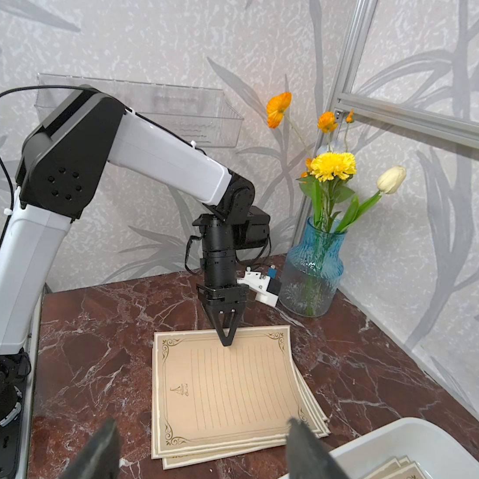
- left/right shift for the stationery paper at (229, 395): Right by 1.8 inches.
- end effector approach offset of the stationery paper at (229, 395): 11.6 inches.
